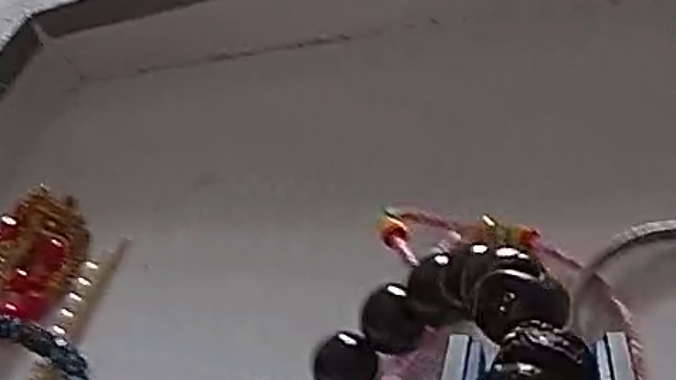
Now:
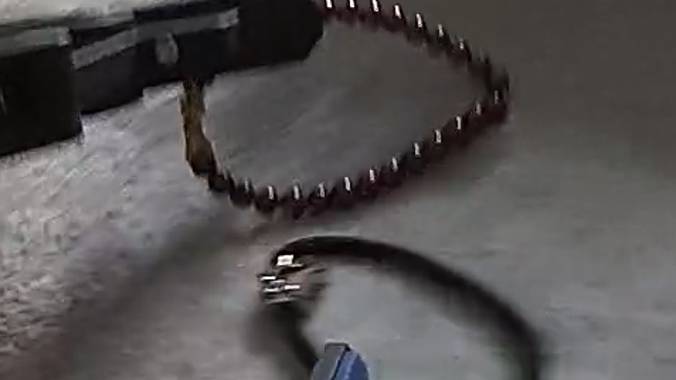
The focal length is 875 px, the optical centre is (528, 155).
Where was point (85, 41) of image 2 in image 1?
moved
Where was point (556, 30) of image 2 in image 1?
out of view
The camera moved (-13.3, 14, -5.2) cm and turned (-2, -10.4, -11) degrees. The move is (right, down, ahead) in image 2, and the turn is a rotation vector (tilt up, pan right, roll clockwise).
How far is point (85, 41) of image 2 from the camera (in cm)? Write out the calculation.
Same point in image 1: it moved, so can't triangulate
Depth ≈ 14.4 cm
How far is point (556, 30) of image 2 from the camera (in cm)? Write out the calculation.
Same point in image 1: out of view, so can't triangulate
Depth ≈ 21.4 cm
